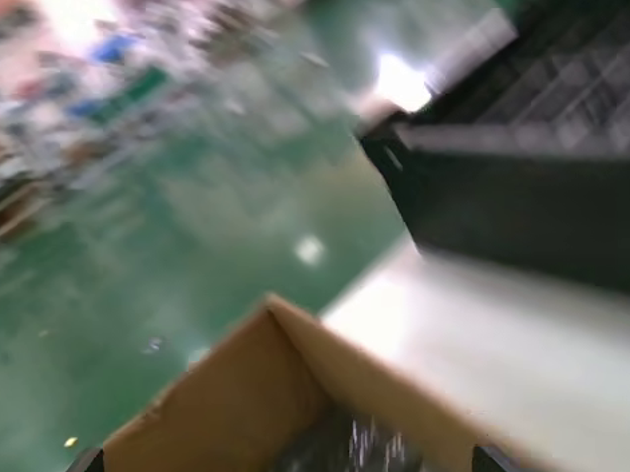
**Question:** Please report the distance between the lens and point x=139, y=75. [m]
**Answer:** 6.346 metres

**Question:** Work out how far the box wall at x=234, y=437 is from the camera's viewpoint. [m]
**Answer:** 0.371 metres

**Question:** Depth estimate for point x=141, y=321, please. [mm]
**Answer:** 2765 millimetres

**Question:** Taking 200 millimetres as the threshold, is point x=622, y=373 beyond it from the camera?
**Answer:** yes

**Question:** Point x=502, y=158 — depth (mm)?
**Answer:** 413 millimetres

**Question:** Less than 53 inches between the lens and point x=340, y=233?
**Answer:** no

